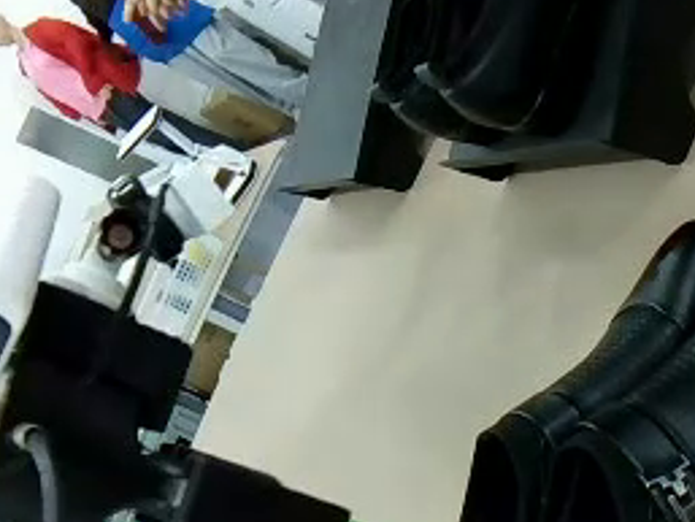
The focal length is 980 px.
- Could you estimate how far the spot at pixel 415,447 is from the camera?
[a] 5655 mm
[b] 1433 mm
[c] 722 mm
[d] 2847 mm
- c
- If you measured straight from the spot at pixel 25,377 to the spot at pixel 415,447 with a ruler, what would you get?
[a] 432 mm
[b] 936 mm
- a
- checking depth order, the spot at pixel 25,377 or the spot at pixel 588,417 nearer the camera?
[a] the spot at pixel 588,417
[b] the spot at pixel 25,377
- b
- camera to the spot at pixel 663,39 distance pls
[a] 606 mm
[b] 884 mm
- a
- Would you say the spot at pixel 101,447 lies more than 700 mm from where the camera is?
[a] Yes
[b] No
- b
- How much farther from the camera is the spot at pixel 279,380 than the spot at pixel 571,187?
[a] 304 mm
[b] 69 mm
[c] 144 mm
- a
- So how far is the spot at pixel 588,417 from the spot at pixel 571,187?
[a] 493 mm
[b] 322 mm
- b
